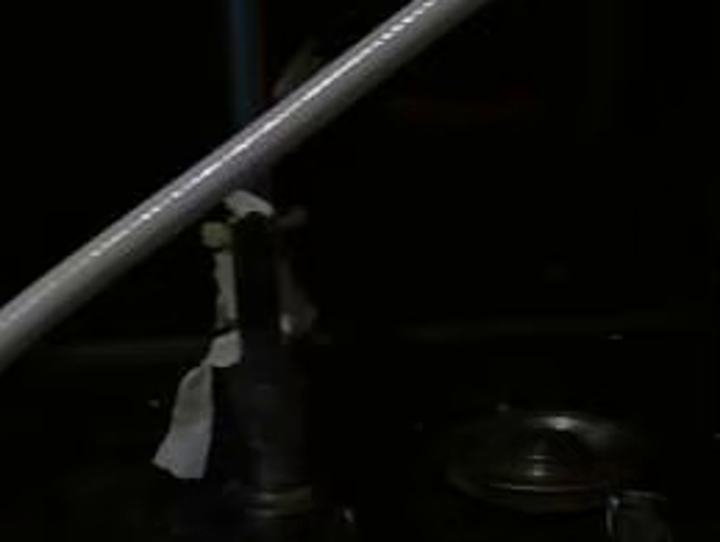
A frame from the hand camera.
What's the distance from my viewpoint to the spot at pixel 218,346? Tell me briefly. Approximately 36.2 cm.
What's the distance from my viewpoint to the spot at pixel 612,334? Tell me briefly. Approximately 44.5 cm.
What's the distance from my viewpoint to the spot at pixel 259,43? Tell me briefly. Approximately 36.3 cm.
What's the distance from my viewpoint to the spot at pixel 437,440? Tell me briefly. Approximately 43.0 cm.
